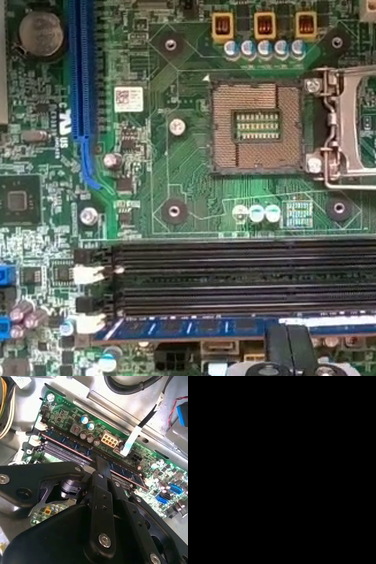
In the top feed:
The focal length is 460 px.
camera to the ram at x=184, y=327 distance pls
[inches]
7.5 inches
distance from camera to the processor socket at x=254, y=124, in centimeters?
20.4 centimeters
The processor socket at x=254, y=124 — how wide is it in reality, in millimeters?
39 millimeters
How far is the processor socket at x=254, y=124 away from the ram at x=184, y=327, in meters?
0.093 meters
